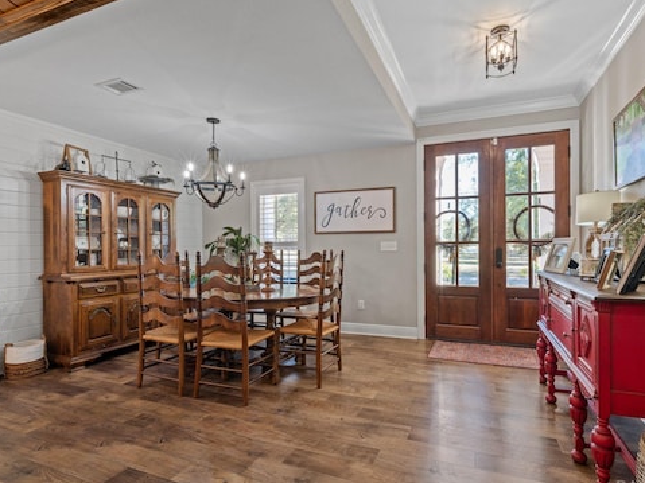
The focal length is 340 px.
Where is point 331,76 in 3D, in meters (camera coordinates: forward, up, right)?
(2.60, 1.26, 0.09)

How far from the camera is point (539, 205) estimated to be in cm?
357

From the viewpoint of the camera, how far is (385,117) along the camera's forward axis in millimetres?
3374

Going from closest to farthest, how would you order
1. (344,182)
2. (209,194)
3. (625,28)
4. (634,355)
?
(634,355) → (625,28) → (209,194) → (344,182)

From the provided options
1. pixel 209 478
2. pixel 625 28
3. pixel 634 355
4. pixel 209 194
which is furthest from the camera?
pixel 209 194

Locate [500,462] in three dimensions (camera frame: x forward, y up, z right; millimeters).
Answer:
(1760, -1190, 964)

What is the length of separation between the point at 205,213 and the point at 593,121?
5.25 meters

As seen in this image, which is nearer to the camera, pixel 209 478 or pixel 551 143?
pixel 209 478

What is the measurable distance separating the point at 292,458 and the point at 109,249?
3.21 m

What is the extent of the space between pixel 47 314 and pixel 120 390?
56.7 inches

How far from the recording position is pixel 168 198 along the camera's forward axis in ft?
15.5

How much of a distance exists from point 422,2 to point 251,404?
120 inches

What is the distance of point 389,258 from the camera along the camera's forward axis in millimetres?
4359

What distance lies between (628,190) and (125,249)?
4908mm

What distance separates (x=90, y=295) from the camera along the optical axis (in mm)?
3660

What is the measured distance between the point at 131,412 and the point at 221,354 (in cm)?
99

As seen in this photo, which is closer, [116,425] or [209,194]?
[116,425]

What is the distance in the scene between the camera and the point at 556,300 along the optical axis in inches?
78.4

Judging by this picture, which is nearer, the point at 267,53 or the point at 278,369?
the point at 267,53

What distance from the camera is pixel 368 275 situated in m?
4.49

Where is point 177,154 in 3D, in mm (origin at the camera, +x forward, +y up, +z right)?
(4991, 1226, -2004)

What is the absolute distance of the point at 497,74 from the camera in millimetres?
3054

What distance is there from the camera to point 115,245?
4.05 meters
